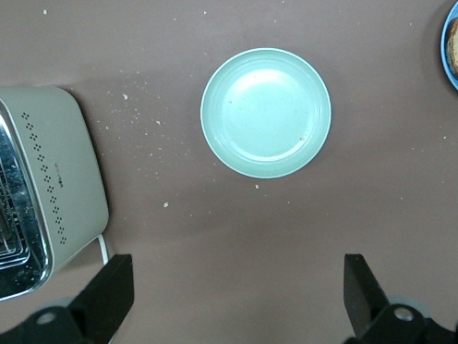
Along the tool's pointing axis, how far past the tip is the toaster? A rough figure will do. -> Something like 231 mm.
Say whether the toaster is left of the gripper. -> yes
